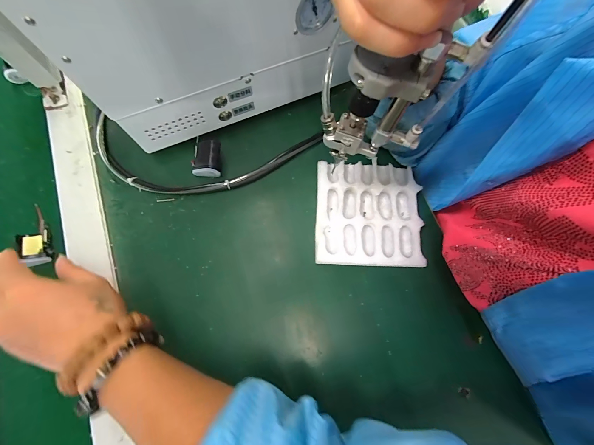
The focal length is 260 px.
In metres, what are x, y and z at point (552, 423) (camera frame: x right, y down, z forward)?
(0.222, 0.176, 0.227)

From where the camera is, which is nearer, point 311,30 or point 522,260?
point 522,260

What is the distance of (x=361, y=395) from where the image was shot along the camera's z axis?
0.984 ft

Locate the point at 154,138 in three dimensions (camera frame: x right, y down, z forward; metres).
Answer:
(-0.175, -0.103, 0.321)

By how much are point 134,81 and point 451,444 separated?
0.374 meters

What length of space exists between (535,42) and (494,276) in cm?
19.6

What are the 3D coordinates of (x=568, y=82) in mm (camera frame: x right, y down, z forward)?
(181, -93, 174)

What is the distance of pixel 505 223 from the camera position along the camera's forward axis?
0.257 m

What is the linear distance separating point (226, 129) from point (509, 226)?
0.346 meters

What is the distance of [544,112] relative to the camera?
192mm

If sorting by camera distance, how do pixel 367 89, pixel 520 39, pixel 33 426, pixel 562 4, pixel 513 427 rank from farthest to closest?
pixel 33 426, pixel 513 427, pixel 520 39, pixel 562 4, pixel 367 89

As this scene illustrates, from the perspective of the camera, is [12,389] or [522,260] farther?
[12,389]

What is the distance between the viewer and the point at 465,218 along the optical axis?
319 mm

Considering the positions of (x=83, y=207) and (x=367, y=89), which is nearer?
(x=367, y=89)

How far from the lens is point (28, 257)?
30.8 centimetres

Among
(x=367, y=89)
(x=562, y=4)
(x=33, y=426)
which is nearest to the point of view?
(x=367, y=89)

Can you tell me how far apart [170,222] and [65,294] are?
0.132 m

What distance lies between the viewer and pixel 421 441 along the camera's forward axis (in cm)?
16.3

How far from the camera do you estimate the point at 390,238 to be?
1.077 feet

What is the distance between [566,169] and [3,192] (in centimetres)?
61.8

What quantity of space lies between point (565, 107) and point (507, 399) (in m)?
0.277

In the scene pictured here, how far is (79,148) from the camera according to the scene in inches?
13.96

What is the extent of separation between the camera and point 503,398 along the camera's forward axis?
270 millimetres
